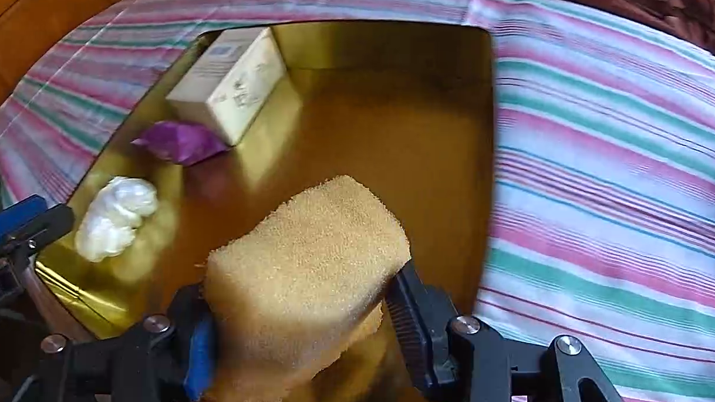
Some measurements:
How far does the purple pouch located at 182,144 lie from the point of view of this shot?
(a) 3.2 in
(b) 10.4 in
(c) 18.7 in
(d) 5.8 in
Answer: b
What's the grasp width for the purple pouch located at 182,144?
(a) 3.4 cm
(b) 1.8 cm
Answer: a
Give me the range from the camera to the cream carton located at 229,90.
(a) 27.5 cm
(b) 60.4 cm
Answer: a
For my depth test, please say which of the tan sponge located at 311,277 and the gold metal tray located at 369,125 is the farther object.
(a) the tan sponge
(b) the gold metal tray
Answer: b
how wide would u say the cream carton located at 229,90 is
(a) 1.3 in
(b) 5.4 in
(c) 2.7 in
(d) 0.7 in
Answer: c
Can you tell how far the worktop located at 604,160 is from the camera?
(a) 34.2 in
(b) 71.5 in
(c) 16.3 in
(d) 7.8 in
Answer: d
